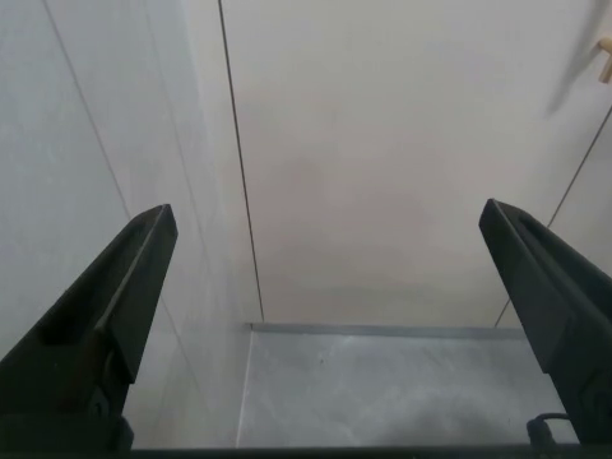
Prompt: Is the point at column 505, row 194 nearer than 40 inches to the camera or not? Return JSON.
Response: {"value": true}

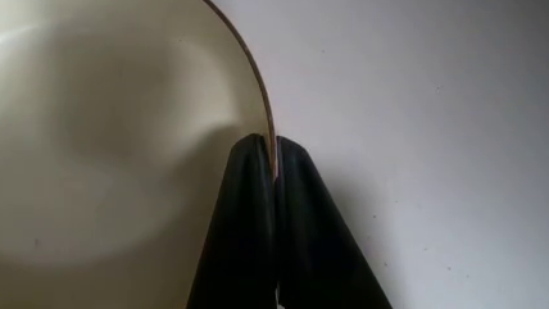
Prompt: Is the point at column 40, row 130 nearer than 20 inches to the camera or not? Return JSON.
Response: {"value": true}

